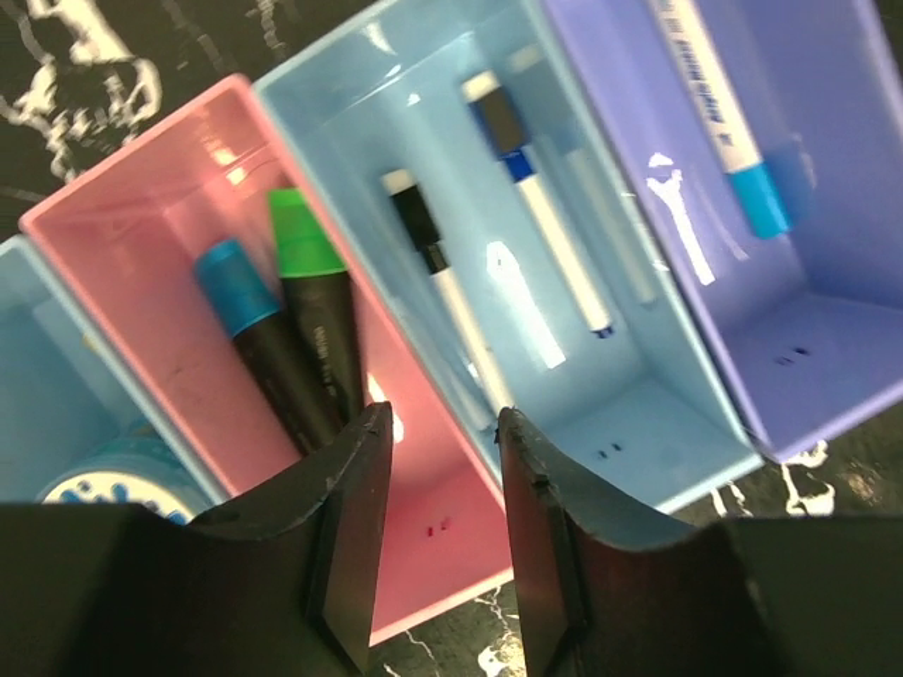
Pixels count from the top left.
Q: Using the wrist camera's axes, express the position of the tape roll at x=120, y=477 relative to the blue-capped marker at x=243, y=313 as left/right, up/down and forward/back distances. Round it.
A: left by 2 cm; down by 5 cm; back by 4 cm
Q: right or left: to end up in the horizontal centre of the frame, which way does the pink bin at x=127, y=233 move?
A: right
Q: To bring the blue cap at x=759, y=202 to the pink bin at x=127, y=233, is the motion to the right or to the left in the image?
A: left
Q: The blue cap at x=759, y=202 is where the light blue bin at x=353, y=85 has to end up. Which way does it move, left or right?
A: right
